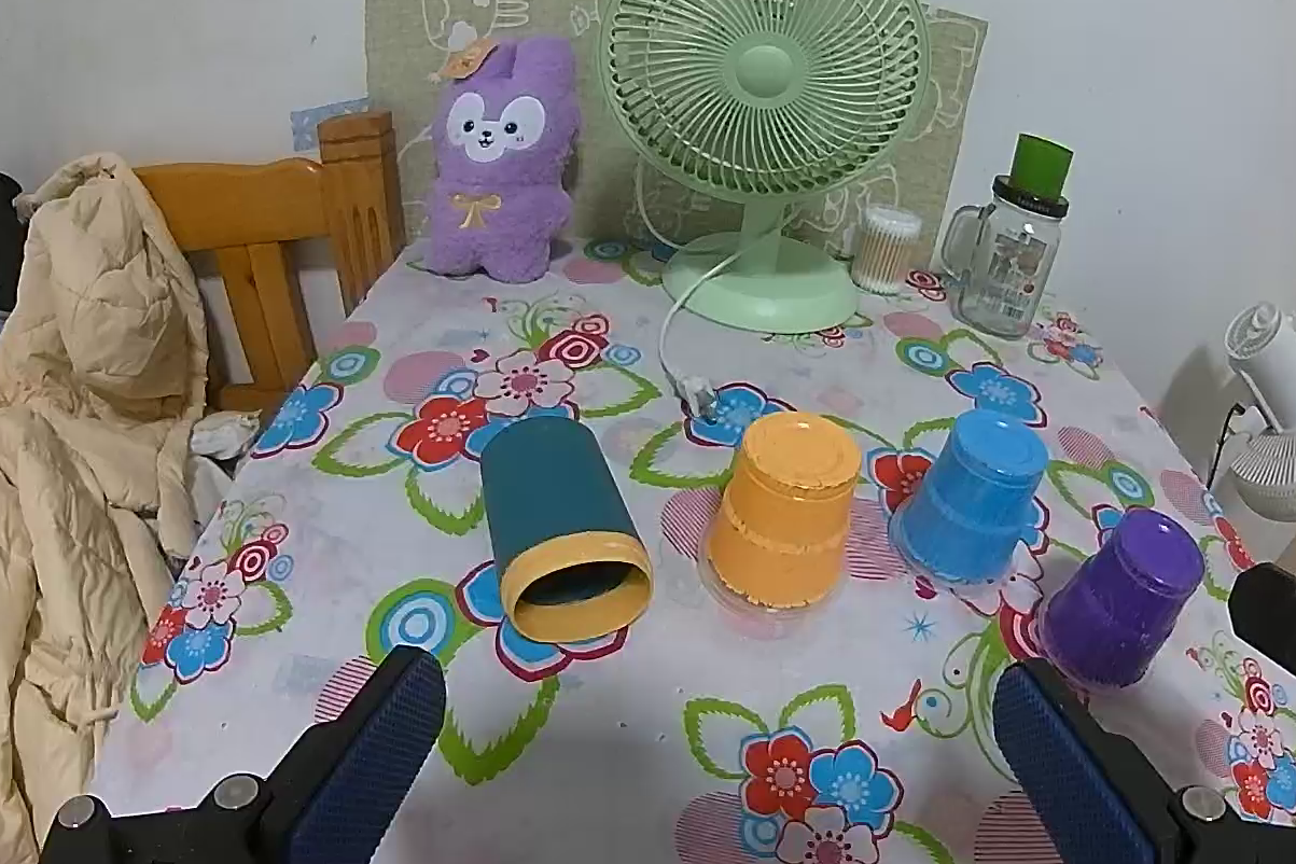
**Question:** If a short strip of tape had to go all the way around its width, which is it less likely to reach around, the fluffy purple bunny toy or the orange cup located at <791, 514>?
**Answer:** The fluffy purple bunny toy.

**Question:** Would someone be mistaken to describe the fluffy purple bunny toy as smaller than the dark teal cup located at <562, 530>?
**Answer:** Yes.

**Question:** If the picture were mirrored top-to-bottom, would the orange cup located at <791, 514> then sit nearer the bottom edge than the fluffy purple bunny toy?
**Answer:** No.

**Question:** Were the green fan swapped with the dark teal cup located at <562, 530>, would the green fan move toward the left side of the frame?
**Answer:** Yes.

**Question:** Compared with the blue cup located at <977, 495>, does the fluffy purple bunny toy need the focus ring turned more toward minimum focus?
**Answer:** No.

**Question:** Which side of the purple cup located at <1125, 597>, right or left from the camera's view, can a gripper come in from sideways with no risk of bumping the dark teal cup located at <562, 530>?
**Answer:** Right.

